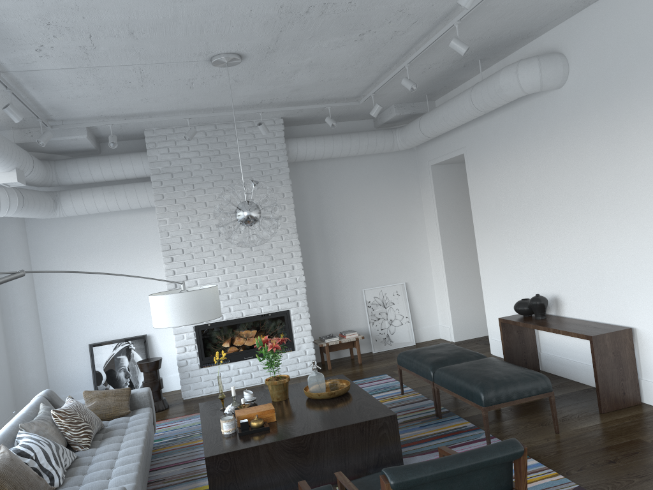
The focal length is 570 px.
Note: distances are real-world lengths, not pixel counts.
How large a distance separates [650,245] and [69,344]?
631cm

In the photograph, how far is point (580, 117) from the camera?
4821 millimetres

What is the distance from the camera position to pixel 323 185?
776 cm

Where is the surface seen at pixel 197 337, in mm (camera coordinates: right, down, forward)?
(-1536, 1104, 6727)

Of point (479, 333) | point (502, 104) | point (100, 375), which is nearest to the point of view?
point (502, 104)

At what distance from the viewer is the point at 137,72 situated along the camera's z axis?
4.64m

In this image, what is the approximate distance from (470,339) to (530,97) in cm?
361

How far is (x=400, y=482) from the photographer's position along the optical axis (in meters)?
2.26

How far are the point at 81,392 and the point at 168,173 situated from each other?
2892 mm

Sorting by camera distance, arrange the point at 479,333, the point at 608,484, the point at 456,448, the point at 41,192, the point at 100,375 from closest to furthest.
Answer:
the point at 608,484 → the point at 456,448 → the point at 41,192 → the point at 100,375 → the point at 479,333

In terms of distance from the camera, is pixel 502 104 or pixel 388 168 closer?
pixel 502 104

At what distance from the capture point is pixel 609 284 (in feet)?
15.6

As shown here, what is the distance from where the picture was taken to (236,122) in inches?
272

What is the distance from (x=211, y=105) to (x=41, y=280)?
3.07m

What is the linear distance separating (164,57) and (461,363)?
3446 millimetres

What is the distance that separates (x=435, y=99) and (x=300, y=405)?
4.52m

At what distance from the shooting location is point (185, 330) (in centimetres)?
669

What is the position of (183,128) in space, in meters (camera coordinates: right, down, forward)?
(-1.70, -1.39, 6.73)

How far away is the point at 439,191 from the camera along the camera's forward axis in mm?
7752

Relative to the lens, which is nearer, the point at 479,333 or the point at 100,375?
the point at 100,375

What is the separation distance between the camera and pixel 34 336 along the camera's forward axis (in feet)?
22.0

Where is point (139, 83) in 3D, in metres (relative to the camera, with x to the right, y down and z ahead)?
(-1.63, -1.41, 4.94)

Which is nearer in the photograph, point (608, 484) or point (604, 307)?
point (608, 484)
